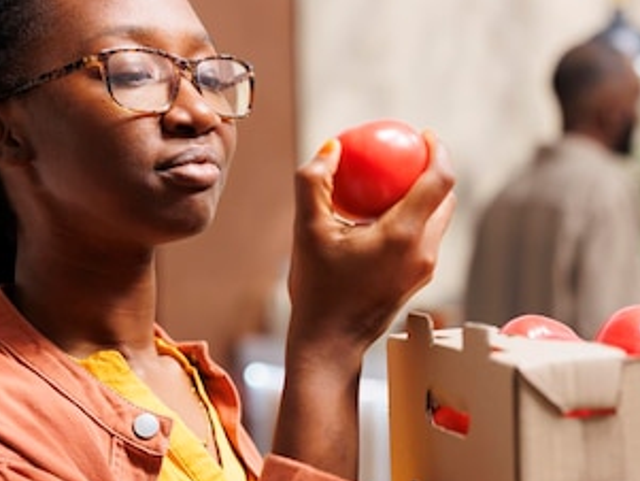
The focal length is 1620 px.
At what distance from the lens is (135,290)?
1.46 metres

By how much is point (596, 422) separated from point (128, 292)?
62 cm

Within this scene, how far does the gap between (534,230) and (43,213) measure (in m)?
2.58

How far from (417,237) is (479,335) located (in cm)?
14

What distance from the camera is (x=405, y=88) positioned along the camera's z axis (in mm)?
6633

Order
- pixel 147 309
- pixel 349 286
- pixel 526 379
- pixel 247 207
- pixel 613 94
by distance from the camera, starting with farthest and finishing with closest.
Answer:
pixel 247 207 > pixel 613 94 > pixel 147 309 > pixel 349 286 > pixel 526 379

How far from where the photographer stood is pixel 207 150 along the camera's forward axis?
1.32 meters

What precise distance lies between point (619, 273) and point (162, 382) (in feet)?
8.18

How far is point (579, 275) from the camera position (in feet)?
12.5

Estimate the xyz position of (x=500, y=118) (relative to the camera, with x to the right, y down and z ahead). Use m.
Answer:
(0.77, -0.52, 6.93)

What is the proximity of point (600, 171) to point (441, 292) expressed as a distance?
9.66ft

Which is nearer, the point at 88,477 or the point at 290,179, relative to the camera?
the point at 88,477

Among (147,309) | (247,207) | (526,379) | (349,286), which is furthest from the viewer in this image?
(247,207)

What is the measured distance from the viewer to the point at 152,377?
1.46 m

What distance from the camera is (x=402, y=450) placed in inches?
48.7

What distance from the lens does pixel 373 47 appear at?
6551 millimetres

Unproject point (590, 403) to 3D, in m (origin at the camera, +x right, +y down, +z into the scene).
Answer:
(0.15, 0.09, 0.91)

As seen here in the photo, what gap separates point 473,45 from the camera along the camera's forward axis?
6858 mm

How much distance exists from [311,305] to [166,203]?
20cm

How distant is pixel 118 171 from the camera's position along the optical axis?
1298 millimetres

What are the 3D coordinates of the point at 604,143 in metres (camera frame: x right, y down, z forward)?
(0.71, -0.24, 4.04)

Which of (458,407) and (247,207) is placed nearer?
(458,407)
